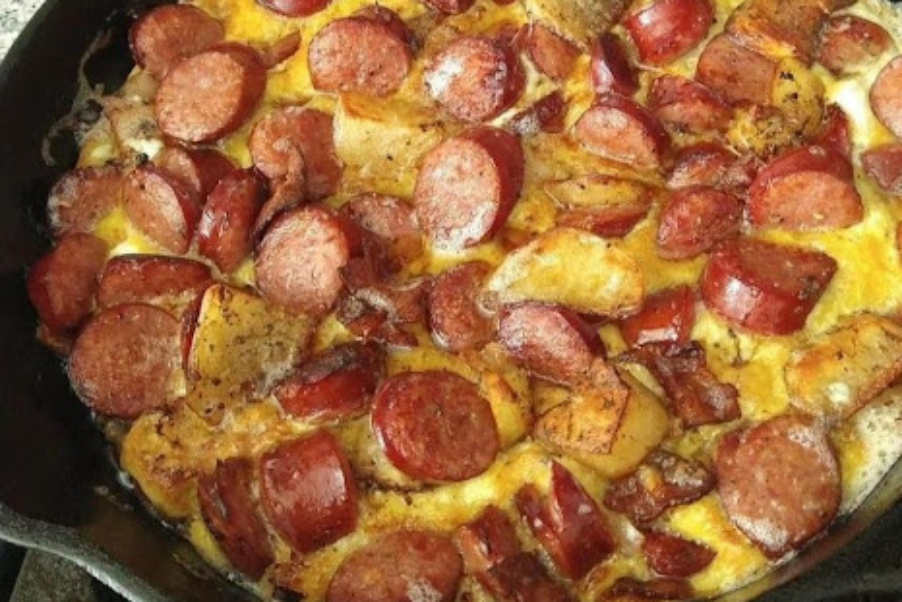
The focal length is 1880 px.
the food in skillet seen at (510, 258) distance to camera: 52.4 cm
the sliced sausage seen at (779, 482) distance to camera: 48.7 cm
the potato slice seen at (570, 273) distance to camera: 52.0 cm
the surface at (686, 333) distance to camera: 51.6 cm
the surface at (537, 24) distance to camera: 58.2 cm
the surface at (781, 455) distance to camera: 49.1 cm
